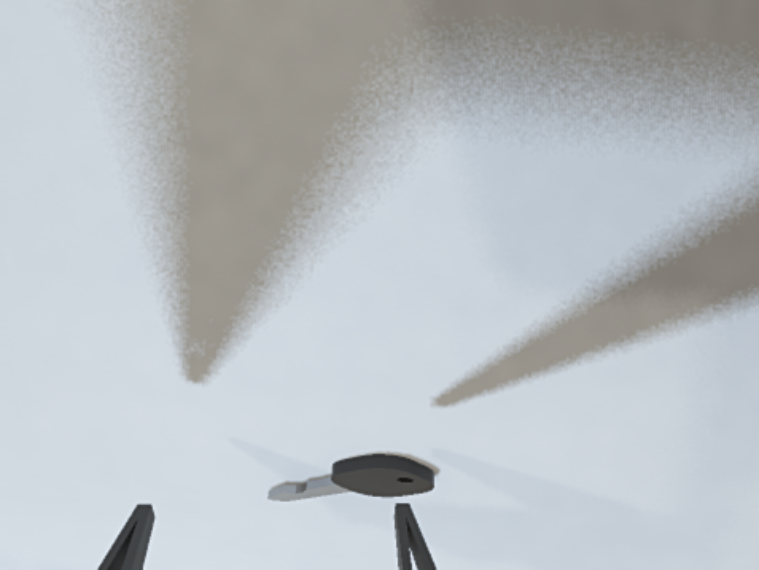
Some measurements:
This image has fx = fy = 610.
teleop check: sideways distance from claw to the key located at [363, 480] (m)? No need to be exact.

0.02 to the right

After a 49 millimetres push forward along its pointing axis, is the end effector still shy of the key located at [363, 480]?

No

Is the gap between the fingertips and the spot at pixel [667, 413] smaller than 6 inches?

Yes

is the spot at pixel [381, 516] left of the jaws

No

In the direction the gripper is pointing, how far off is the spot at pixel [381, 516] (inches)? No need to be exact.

2

